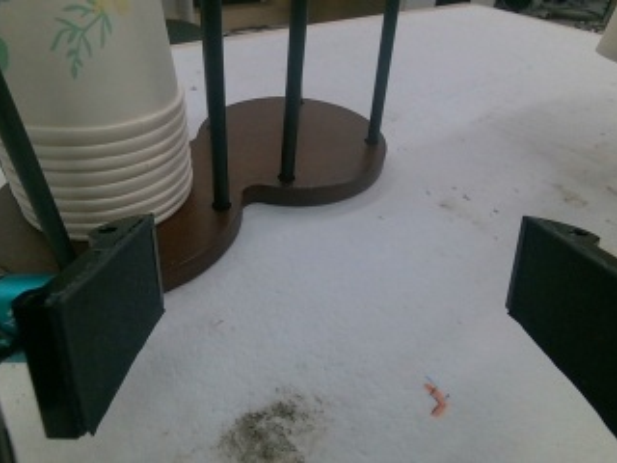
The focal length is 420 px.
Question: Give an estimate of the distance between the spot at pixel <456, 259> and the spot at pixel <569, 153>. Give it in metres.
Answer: 0.151 metres.

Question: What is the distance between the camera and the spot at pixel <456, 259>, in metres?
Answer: 0.186 metres.

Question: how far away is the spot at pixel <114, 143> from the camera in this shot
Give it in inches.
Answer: 5.6 inches.

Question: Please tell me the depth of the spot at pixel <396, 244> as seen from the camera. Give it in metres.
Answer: 0.191 metres.

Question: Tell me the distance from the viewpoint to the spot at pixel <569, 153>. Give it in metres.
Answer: 0.274 metres.

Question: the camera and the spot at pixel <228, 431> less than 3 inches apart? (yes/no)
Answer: No.

